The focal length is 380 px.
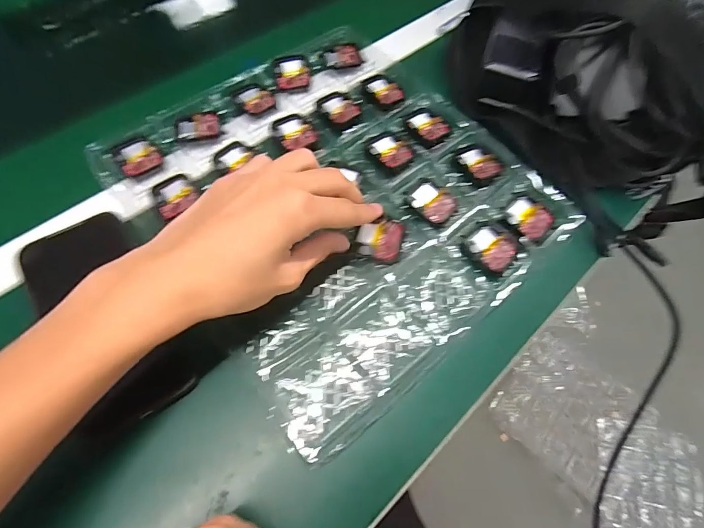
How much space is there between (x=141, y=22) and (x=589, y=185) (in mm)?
748

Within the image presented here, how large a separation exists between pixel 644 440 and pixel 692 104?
2.921 ft

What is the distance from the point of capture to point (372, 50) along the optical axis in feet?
1.433

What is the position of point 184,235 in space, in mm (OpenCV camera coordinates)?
(-96, -16, 221)

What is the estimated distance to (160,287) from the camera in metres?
0.202

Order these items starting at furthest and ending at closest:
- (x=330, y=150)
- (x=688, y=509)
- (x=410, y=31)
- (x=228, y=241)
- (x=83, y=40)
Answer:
(x=688, y=509) > (x=83, y=40) > (x=410, y=31) > (x=330, y=150) > (x=228, y=241)

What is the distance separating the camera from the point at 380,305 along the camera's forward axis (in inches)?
12.38

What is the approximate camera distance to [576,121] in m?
0.359

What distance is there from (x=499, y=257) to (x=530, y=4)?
0.292 m

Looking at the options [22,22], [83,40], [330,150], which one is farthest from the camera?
[83,40]

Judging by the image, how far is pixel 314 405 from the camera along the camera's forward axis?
271 mm

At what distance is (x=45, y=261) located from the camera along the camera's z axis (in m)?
0.295

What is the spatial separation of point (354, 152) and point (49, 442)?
0.999 feet

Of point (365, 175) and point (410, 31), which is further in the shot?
point (410, 31)

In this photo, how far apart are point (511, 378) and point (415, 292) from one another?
0.783 metres

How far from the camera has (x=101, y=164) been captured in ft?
1.166

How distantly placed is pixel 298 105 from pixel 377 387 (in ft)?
0.926

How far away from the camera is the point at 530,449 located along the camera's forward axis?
90.9 cm

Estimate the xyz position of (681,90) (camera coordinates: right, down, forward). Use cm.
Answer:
(28.8, -15.2, 33.6)

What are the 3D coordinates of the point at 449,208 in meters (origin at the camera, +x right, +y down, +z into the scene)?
(0.087, -0.050, 0.346)

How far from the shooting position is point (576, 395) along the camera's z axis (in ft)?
3.277

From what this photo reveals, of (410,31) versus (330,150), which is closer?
(330,150)
